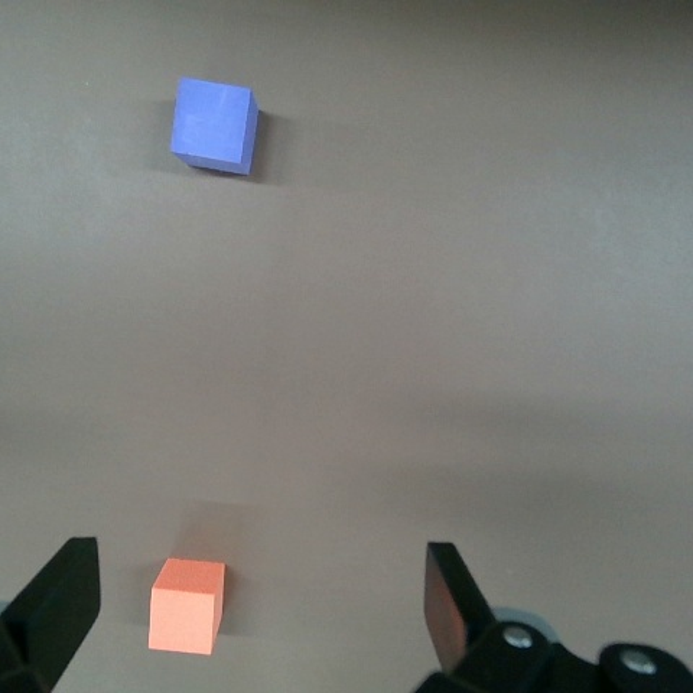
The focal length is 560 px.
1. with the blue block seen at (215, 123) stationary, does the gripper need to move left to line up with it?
yes
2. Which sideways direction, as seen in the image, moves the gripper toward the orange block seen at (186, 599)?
left
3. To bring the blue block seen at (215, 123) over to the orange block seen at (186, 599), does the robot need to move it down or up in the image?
down
